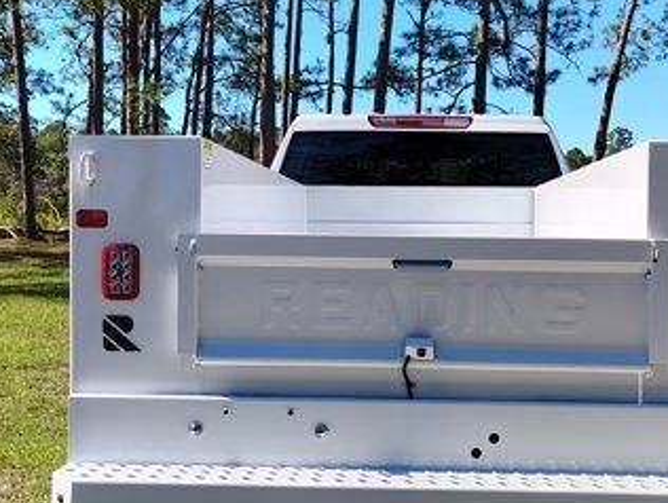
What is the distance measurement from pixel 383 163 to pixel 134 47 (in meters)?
18.0

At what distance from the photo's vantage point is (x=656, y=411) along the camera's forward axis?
2692mm

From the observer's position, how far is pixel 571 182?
3934 millimetres

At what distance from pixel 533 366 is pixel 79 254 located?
4.79 ft

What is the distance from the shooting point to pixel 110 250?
2.88 m

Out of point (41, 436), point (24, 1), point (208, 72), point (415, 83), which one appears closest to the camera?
point (41, 436)

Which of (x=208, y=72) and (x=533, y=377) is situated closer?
(x=533, y=377)

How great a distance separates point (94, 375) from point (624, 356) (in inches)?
65.4

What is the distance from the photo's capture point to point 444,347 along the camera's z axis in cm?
278

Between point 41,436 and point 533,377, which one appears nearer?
point 533,377

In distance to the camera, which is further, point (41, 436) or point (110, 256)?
point (41, 436)

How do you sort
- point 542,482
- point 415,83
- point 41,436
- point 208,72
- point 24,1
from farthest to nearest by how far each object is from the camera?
point 208,72 > point 415,83 > point 24,1 > point 41,436 > point 542,482

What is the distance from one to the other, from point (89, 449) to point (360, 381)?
872 mm

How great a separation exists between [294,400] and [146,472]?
1.62 feet

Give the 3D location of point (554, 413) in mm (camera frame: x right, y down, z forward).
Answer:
(685, 501, 2737)

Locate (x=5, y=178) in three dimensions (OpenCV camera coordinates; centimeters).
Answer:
(-2465, -545, 6948)

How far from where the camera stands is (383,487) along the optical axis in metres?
2.60

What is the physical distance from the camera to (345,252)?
2.77m

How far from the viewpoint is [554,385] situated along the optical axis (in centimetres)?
277

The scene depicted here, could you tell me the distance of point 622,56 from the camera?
26.4 m

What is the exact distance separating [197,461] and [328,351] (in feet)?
1.76

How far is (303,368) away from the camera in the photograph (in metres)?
2.82

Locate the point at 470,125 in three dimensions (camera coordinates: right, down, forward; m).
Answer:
(0.89, -0.81, 5.79)
